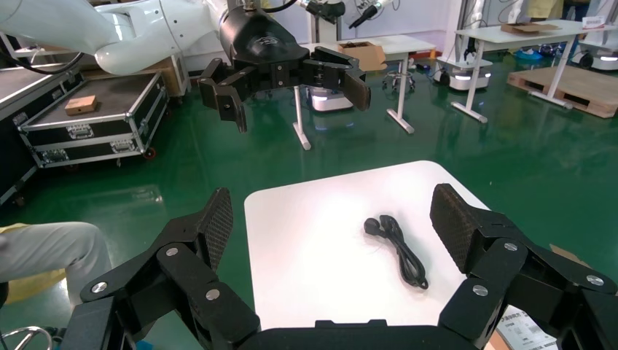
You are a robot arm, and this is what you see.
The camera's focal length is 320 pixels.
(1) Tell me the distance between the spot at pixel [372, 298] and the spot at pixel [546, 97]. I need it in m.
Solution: 3.41m.
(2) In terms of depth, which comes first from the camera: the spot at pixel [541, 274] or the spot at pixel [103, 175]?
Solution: The spot at pixel [541, 274].
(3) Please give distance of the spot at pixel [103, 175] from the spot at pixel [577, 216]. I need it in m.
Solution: 3.04m.
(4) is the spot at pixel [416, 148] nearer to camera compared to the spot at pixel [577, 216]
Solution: No.
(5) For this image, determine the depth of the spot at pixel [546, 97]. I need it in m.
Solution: 3.02m.
